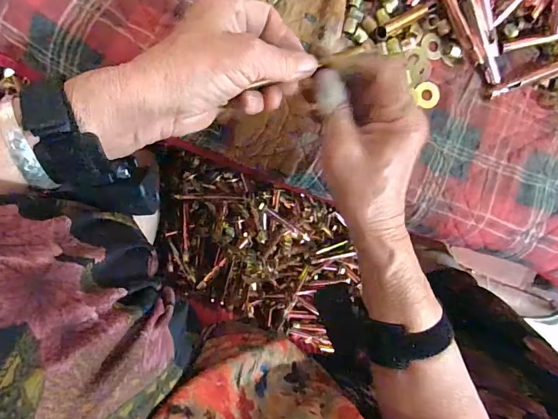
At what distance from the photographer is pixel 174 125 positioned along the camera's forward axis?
242 mm

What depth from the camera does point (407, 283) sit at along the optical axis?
0.286 meters

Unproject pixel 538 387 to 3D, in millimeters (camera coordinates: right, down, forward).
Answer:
(265, 183, 409)

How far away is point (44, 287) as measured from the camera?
12.9 cm

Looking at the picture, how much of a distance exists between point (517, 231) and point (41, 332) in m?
0.426

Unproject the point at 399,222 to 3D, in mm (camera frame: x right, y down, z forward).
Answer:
(87, 9, 285)

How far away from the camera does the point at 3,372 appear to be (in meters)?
0.104

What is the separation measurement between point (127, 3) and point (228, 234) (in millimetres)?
313

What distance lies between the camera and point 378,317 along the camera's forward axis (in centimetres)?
29.8

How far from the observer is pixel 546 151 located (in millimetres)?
401

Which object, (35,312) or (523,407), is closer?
(35,312)

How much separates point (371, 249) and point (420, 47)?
214 mm

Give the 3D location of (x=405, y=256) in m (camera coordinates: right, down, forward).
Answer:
(0.091, 0.034, 0.285)

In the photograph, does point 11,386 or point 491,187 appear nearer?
point 11,386

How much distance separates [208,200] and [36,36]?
283 millimetres

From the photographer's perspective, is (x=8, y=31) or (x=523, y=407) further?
(x=523, y=407)

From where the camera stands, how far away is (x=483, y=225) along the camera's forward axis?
0.398m

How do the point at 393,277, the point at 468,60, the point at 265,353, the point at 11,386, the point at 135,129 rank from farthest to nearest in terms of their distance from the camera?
the point at 468,60
the point at 265,353
the point at 393,277
the point at 135,129
the point at 11,386

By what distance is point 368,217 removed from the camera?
0.890ft

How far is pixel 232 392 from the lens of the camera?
260 millimetres

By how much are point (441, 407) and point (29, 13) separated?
441 millimetres

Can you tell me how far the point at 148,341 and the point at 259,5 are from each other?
0.722ft

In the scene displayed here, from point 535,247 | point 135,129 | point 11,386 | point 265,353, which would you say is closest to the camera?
point 11,386
